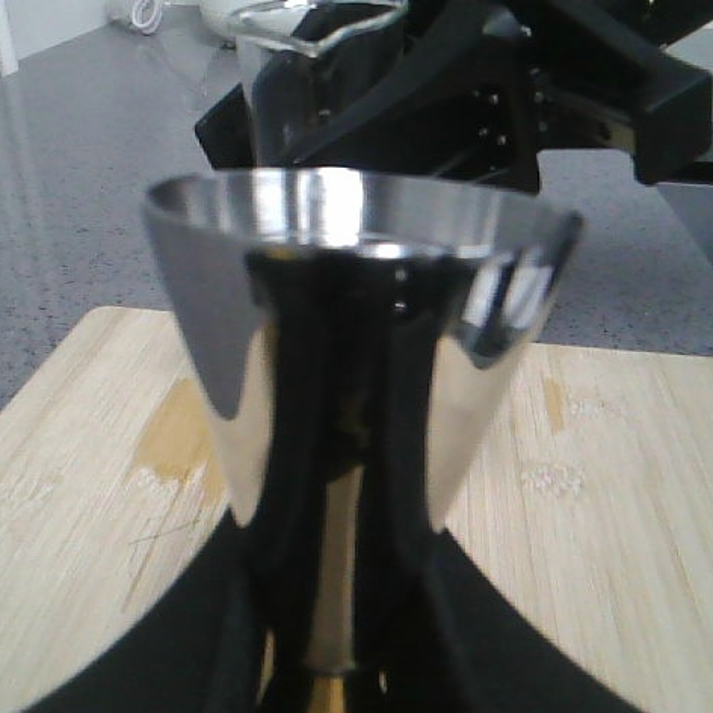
What's the planar correction from the current tool axis to the jigger seen at x=358, y=310? [mm] Format: JSON Use signs: + is left and down.
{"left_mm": -2, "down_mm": -53}
what is distance of the jigger seen at x=358, y=310 to the camera
[mm] Format: JSON
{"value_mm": 59}
